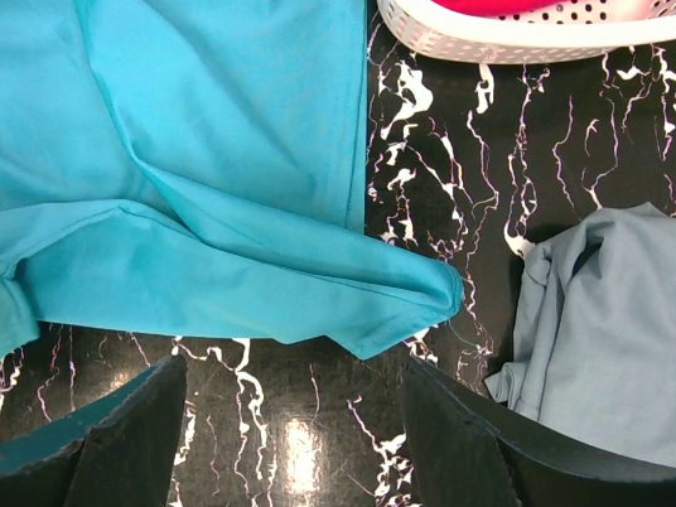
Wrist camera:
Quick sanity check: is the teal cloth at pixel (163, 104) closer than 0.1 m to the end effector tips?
no
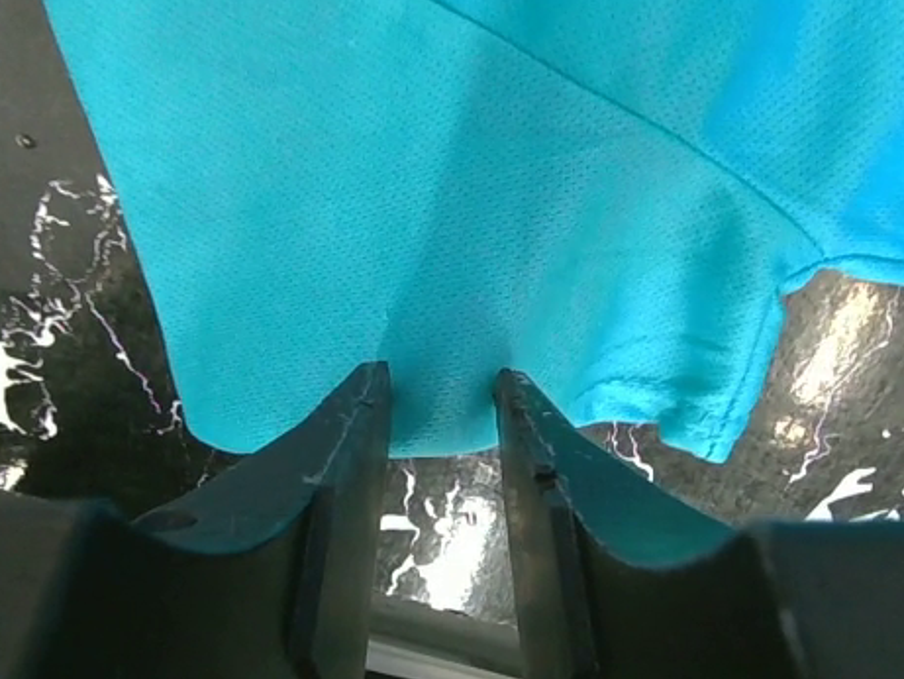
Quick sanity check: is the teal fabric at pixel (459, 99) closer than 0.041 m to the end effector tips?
no
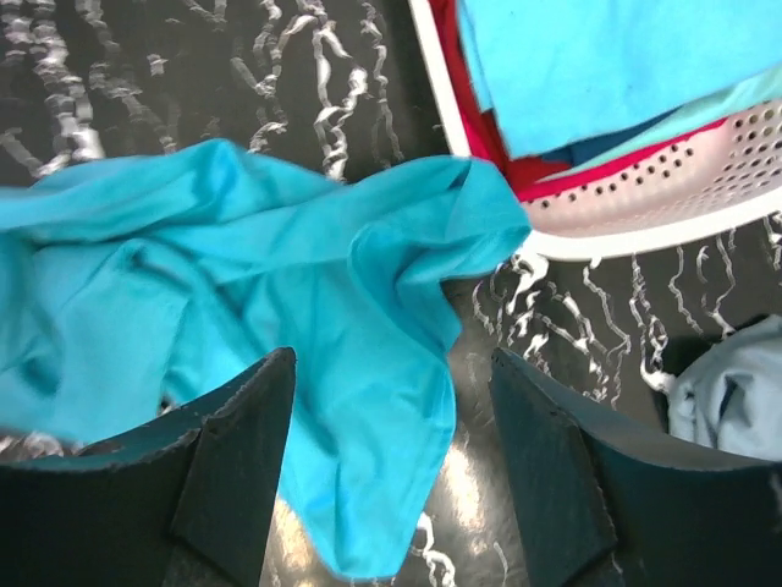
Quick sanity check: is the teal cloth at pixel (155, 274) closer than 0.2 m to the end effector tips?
no
